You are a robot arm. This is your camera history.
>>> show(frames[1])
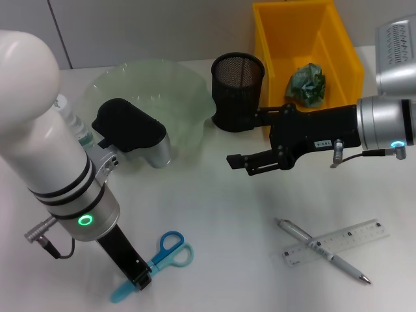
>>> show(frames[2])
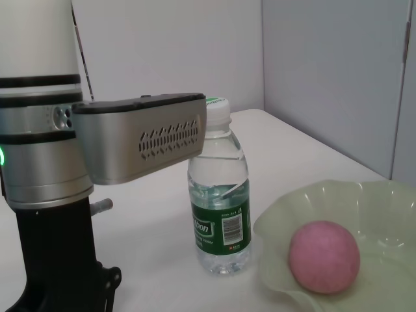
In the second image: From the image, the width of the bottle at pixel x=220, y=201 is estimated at 60 millimeters.
